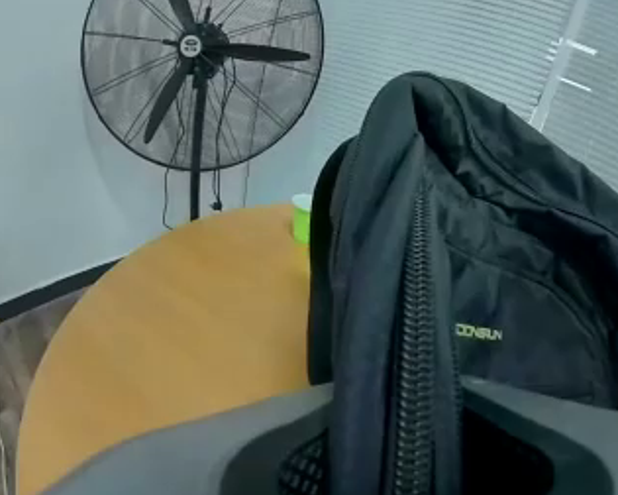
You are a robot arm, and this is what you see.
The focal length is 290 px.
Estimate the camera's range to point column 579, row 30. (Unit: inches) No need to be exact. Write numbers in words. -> eighteen inches
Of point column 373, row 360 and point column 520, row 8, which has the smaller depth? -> point column 373, row 360
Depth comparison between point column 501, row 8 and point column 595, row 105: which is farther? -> point column 501, row 8
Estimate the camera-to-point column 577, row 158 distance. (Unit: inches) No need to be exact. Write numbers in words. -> twenty-two inches
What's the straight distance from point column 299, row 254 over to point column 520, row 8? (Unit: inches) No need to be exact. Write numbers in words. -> thirty-five inches
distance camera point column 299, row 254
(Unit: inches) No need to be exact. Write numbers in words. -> twenty inches
